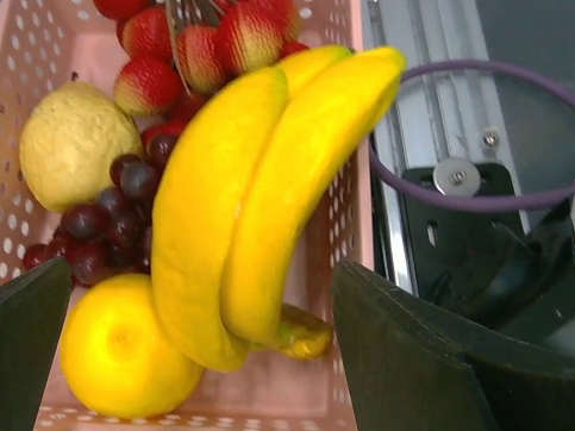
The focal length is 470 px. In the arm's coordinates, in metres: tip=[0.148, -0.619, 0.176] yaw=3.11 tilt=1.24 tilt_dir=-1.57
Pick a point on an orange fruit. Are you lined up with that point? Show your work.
Orange fruit: at (125, 370)
Where the gripper would land, going straight down: (214, 296)
Offset right in the image ≈ -0.046 m
Offset up in the image ≈ -0.025 m
Image right, in the arm's axes = (cos(yaw), sin(yaw)) = (cos(3.11), sin(3.11)) = (-1.000, 0.032)
Image up, in the arm's axes = (-sin(yaw), cos(yaw)) = (-0.032, -1.000)
Move = offset right × image right + offset up × image up = -0.046 × (-1.000, 0.032) + (-0.025) × (-0.032, -1.000) = (0.047, 0.024) m
Target = tip + move = (0.148, -0.619) + (0.047, 0.024) = (0.195, -0.595) m
Length of the move = √(0.047² + 0.024²) = 0.053 m
Lined up (within 0.02 m)? 0.053 ≥ 0.02, so no
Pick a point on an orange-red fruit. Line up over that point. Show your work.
Orange-red fruit: at (145, 87)
Where the gripper would land, going straight down: (214, 296)
Offset right in the image ≈ -0.044 m
Offset up in the image ≈ 0.128 m
Image right, in the arm's axes = (cos(yaw), sin(yaw)) = (cos(3.11), sin(3.11)) = (-1.000, 0.032)
Image up, in the arm's axes = (-sin(yaw), cos(yaw)) = (-0.032, -1.000)
Move = offset right × image right + offset up × image up = -0.044 × (-1.000, 0.032) + 0.128 × (-0.032, -1.000) = (0.040, -0.129) m
Target = tip + move = (0.148, -0.619) + (0.040, -0.129) = (0.188, -0.748) m
Length of the move = √(0.040² + (-0.129)²) = 0.135 m
Lined up already (within 0.02 m)? 0.135 ≥ 0.02, so no
